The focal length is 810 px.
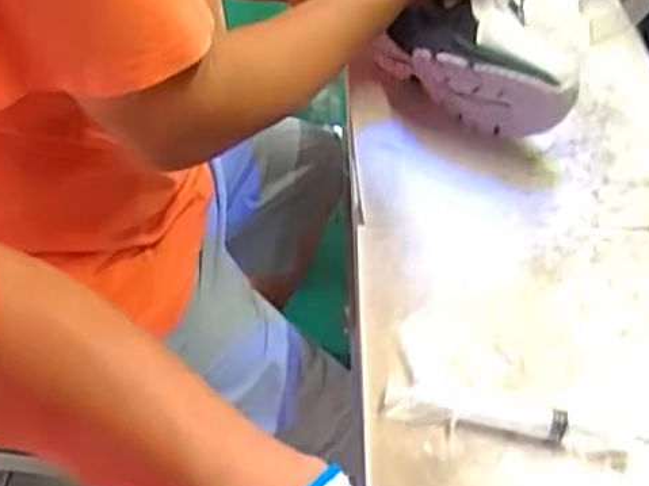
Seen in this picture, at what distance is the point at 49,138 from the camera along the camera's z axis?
24.44 inches

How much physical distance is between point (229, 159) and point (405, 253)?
34.9 centimetres

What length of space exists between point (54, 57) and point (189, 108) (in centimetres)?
11.1

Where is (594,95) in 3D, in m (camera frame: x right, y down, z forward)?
(0.258, -0.142, 0.823)

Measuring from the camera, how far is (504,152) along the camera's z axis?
2.492 ft

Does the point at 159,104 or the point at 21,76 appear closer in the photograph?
the point at 21,76

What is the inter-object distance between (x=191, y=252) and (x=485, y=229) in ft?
0.988

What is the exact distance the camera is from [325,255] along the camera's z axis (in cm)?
152.2

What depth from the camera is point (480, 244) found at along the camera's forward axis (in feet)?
2.177

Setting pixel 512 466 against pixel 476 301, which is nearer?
pixel 512 466

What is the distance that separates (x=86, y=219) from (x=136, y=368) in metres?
0.354

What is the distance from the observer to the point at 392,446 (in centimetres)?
52.5

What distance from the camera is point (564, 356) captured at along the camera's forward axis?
580 mm

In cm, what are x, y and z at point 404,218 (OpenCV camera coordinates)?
(6.4, -2.0, 67.3)

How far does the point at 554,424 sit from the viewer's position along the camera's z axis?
0.530m

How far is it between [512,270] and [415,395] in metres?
0.160

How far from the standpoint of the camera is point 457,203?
69.7 cm

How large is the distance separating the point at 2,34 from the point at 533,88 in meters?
0.410

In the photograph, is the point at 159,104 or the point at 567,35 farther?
the point at 567,35

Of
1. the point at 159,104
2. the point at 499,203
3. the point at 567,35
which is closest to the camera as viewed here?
the point at 159,104

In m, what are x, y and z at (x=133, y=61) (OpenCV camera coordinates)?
(-0.125, -0.119, 0.519)

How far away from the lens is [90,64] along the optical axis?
0.515 metres

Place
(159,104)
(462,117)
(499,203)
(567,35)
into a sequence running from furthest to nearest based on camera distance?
(567,35) → (462,117) → (499,203) → (159,104)
